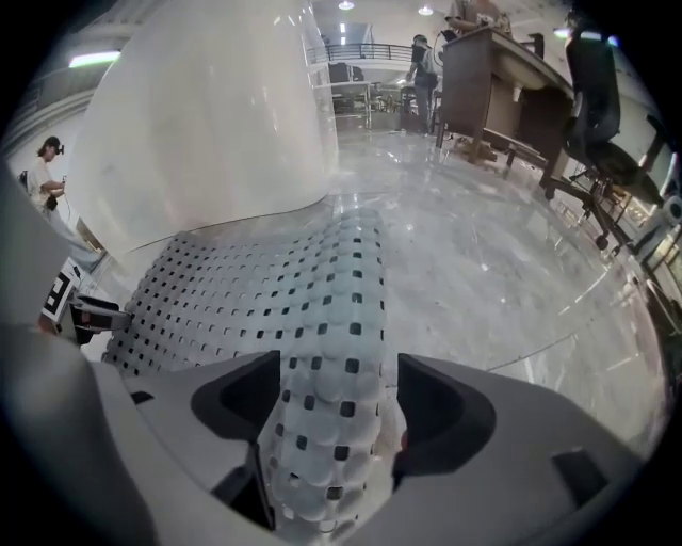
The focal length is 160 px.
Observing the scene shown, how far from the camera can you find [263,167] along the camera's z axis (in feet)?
0.898

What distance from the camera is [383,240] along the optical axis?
25.2 cm

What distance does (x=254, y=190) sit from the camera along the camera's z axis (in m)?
0.307

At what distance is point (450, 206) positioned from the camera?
0.313 meters

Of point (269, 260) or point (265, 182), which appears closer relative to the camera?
point (269, 260)

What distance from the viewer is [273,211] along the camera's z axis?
0.346 meters

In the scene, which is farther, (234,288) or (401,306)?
(234,288)

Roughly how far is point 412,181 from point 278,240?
1.378 feet

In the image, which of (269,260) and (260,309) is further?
(269,260)

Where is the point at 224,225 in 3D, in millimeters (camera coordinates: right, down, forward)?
(-299, -133, 361)

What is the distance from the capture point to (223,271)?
0.794 feet

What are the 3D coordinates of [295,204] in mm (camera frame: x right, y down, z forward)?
(-95, -161, 337)

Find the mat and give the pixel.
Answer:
(331, 353)

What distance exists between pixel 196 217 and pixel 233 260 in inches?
10.44

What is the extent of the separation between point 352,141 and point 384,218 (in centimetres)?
129.2

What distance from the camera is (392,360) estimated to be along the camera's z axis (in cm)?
14.0

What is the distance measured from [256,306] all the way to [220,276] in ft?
0.408

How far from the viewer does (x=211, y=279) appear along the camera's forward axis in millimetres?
234
